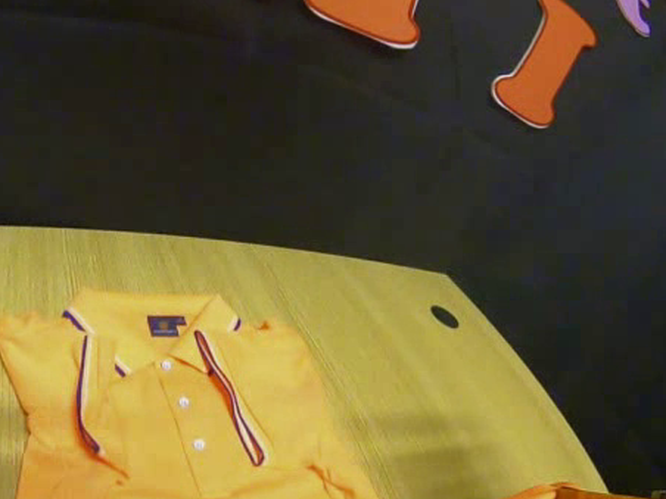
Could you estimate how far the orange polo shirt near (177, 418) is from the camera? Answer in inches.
13.5 in
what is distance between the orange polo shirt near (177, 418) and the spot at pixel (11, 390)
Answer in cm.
14.5 cm
